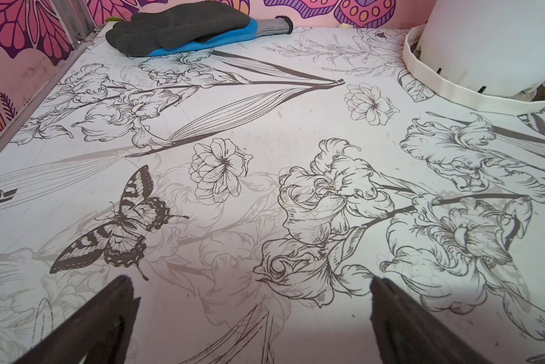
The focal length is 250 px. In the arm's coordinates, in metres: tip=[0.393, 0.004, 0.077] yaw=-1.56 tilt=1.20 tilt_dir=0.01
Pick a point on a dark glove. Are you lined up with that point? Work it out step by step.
Dark glove: at (180, 25)
Where the gripper would land if lowered vertically: (253, 325)
Offset right in the picture ≈ -0.097 m
Offset up in the picture ≈ 0.303 m
Picture right, in the arm's axes = (cos(yaw), sin(yaw)) = (cos(-1.56), sin(-1.56)) = (0.011, -1.000)
Picture up, in the arm's axes = (-sin(yaw), cos(yaw)) = (1.000, 0.011)
Move = offset right · picture right + offset up · picture up = -0.097 · (0.011, -1.000) + 0.303 · (1.000, 0.011) = (0.302, 0.100) m
New position = tip + move = (0.393, 0.004) + (0.302, 0.100) = (0.695, 0.104) m
Distance to move = √(0.302² + 0.100²) = 0.318 m
Lined up (within 0.02 m)? 0.318 ≥ 0.02, so no
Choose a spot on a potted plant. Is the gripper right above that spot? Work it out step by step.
Potted plant: at (506, 31)
Where the gripper would land if lowered vertically: (253, 325)
Offset right in the picture ≈ 0.234 m
Offset up in the picture ≈ 0.203 m
Picture right, in the arm's axes = (cos(yaw), sin(yaw)) = (cos(-1.56), sin(-1.56)) = (0.011, -1.000)
Picture up, in the arm's axes = (-sin(yaw), cos(yaw)) = (1.000, 0.011)
Move = offset right · picture right + offset up · picture up = 0.234 · (0.011, -1.000) + 0.203 · (1.000, 0.011) = (0.206, -0.232) m
New position = tip + move = (0.393, 0.004) + (0.206, -0.232) = (0.599, -0.228) m
Distance to move = √(0.206² + (-0.232)²) = 0.310 m
Lined up (within 0.02 m)? 0.310 ≥ 0.02, so no
